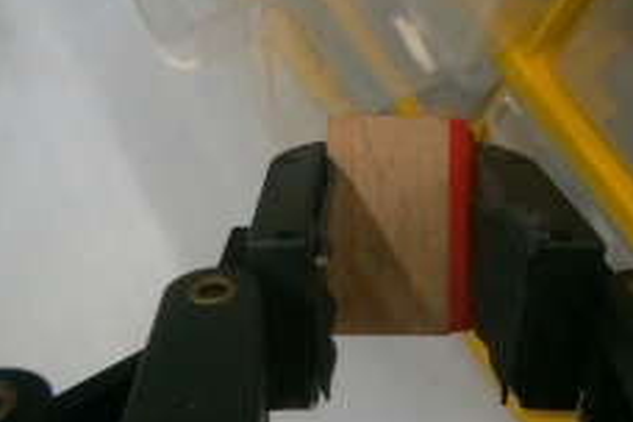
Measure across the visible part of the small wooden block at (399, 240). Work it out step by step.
Physical span ≈ 3.4 cm
Edge pixels: (399, 117), (399, 334)
Span in the image = 334 − 117 = 217 px
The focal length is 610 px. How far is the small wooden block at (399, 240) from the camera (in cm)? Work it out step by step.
Distance from the camera = focal length × physical span ÷ span in the image = 610 × 3.4 ÷ 217 = 9.6 cm
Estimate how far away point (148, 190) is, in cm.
39.0
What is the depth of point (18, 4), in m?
0.436
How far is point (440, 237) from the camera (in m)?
0.095
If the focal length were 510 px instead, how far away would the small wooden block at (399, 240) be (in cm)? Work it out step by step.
Distance from the camera = focal length × physical span ÷ span in the image = 510 × 3.4 ÷ 217 = 8.0 cm
